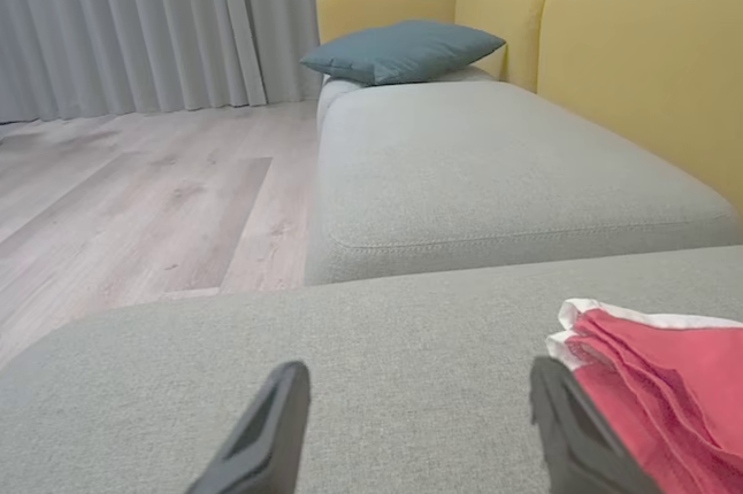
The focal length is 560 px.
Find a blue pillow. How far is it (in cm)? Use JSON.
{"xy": [408, 52], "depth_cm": 161.0}
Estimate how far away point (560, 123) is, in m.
1.055
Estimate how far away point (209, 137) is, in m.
2.746
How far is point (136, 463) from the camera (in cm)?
30.2
